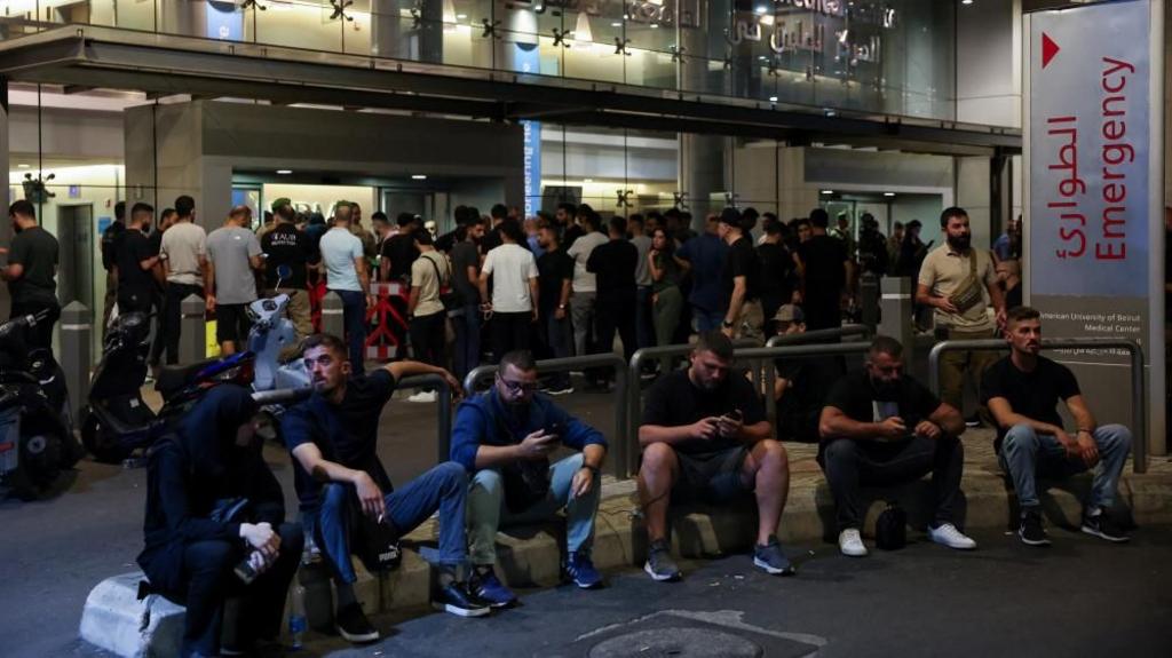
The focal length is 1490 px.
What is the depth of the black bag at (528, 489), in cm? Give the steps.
Opposite edges: (522, 460), (522, 513)
Actual span ≈ 28.1 cm
Apparent span = 513 - 460 = 53 px
Distance from the camera = focal length * actual span / apparent span = 1490 * 28.1 / 53 = 790.0 cm
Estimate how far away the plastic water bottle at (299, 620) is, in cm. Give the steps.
Opposite edges: (295, 583), (300, 648)
Actual span ≈ 30.3 cm
Apparent span = sqrt((300 - 295)^2 + (648 - 583)^2) = 65 px
Distance from the camera = focal length * actual span / apparent span = 1490 * 30.3 / 65 = 694.6 cm
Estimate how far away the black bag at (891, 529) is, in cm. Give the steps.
Opposite edges: (890, 503), (890, 551)
Actual span ≈ 28.6 cm
Apparent span = 551 - 503 = 48 px
Distance from the camera = focal length * actual span / apparent span = 1490 * 28.6 / 48 = 887.8 cm
